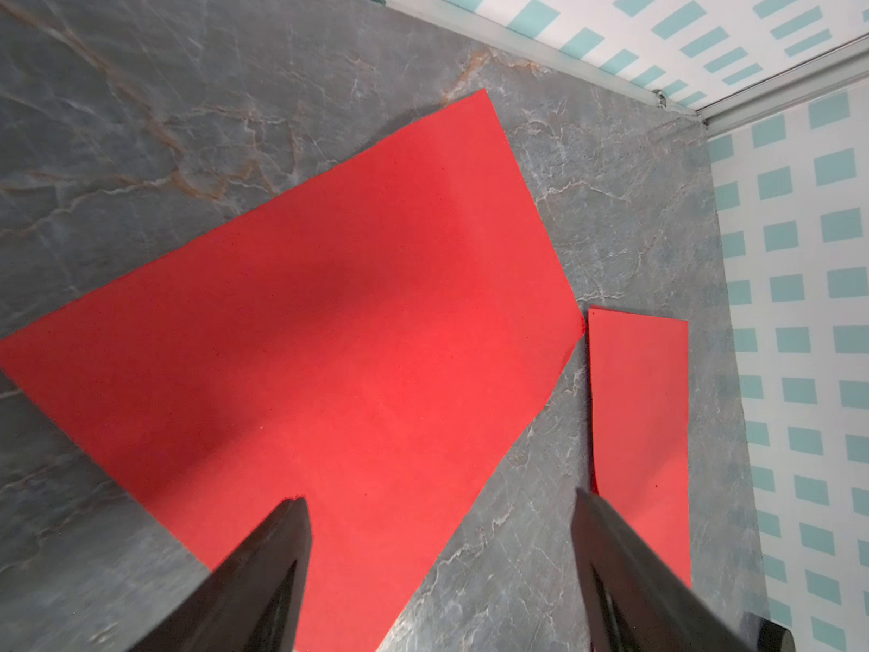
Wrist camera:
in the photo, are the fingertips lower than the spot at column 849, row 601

No.

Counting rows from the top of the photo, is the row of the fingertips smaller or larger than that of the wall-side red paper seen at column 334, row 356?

Larger.

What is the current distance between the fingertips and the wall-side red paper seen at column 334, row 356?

0.066 metres.

